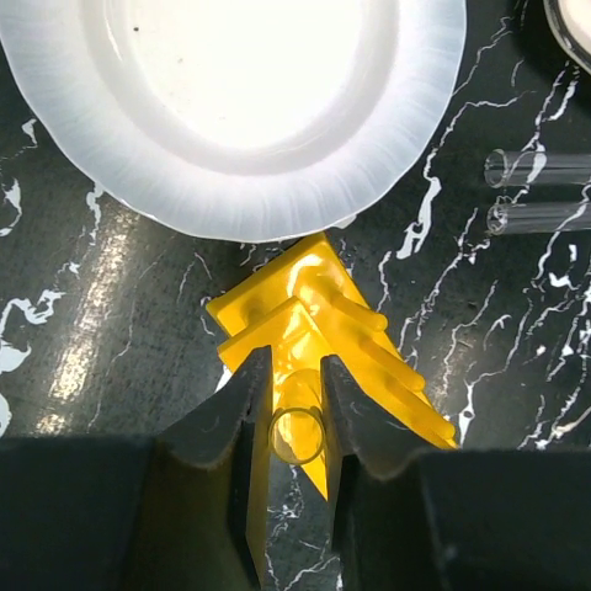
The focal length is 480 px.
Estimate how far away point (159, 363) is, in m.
0.271
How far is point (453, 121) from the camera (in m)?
0.281
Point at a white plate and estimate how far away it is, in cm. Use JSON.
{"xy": [249, 120], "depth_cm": 24.7}
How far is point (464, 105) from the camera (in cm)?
28.1
